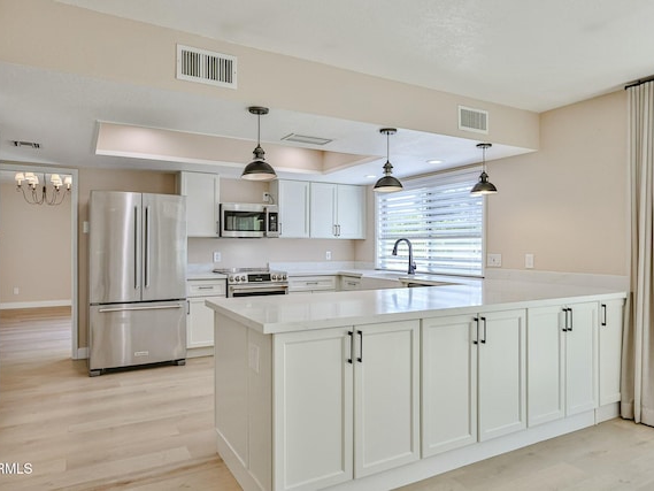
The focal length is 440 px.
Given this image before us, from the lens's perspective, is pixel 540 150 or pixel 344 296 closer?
pixel 344 296

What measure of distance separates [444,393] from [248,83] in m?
2.19

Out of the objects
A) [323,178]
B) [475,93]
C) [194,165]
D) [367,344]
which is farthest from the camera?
[323,178]

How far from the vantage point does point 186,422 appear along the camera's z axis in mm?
3126

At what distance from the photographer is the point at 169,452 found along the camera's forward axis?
2676mm

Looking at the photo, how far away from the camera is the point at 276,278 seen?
524 centimetres

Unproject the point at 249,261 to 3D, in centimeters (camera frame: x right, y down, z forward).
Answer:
(-103, 22, 580)

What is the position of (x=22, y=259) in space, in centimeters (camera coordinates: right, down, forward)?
(-593, 27, 835)

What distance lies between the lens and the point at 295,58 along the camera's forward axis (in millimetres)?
2854

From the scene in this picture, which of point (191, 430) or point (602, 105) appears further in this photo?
point (602, 105)

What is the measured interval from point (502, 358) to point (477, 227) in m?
2.27

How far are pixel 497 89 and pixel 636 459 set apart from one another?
268 centimetres

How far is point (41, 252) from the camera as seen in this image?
8514 mm

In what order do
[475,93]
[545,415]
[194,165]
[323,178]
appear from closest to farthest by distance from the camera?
1. [545,415]
2. [475,93]
3. [194,165]
4. [323,178]

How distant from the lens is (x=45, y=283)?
8547mm

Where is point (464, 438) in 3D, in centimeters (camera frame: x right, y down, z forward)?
(79, 111, 252)

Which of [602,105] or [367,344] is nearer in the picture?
[367,344]

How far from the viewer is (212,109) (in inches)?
112

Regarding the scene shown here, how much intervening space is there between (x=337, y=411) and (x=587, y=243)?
2.75 metres

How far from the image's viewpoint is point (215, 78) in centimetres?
260

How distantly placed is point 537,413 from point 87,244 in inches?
178

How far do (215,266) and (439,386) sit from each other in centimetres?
376

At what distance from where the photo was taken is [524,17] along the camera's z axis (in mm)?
2373
